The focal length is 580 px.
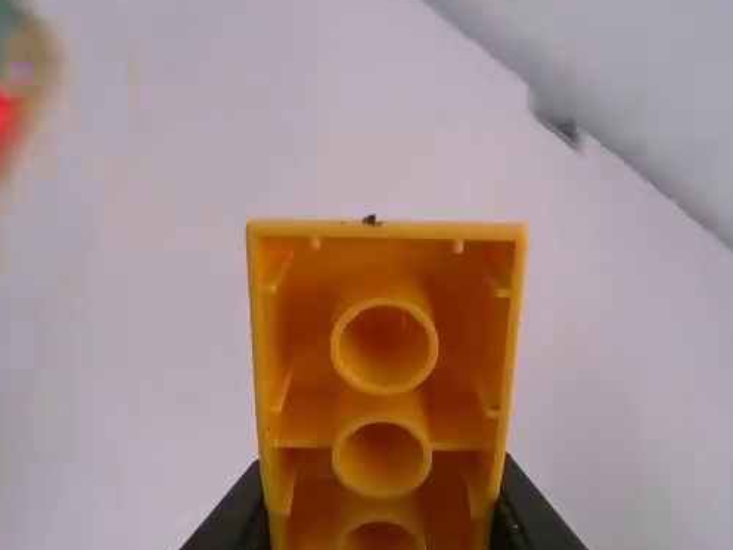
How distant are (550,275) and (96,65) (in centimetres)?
33.7

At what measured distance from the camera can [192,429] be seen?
0.261m

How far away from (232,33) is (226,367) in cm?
19.1

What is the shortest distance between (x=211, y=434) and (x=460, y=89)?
0.316m

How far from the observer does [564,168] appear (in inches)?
19.65

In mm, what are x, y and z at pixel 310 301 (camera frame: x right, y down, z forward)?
(-8, 4, 78)

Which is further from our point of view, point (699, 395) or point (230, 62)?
point (699, 395)

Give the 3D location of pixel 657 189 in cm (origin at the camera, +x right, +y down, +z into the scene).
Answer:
(31.7, -9.3, 61.9)

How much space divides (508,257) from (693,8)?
1.541ft

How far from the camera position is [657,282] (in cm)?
54.3

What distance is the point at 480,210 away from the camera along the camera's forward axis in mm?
417

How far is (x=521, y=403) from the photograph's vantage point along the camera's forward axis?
39.0 centimetres

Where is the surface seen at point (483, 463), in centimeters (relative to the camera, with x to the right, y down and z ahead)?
(1.6, 2.5, 7.7)

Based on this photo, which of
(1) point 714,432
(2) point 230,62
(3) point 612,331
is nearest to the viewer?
(2) point 230,62

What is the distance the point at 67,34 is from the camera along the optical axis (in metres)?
0.274

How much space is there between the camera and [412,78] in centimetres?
41.3

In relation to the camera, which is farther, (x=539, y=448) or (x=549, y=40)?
(x=549, y=40)

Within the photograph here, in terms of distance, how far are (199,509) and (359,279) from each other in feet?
0.716

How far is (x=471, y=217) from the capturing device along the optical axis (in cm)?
40.9

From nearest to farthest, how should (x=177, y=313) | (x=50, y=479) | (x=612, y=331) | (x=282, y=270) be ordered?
(x=282, y=270), (x=50, y=479), (x=177, y=313), (x=612, y=331)

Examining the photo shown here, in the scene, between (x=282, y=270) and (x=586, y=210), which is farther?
(x=586, y=210)

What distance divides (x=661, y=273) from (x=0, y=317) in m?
0.539

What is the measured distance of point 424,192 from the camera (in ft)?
1.272
